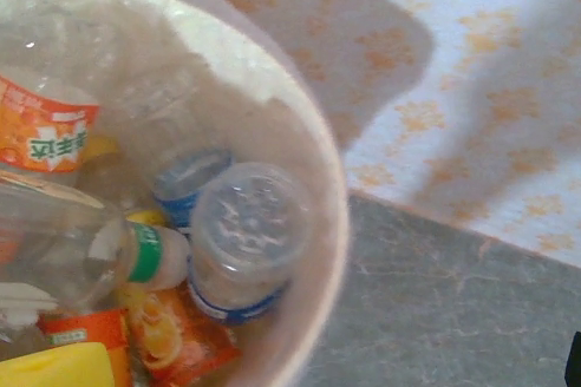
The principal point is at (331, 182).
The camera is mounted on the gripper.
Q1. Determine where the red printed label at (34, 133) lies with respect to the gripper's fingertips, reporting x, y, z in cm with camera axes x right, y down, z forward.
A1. (-15.9, -6.1, 15.2)

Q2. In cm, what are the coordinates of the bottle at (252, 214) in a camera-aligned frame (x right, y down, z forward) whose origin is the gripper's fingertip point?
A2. (-4.2, -1.9, 14.5)

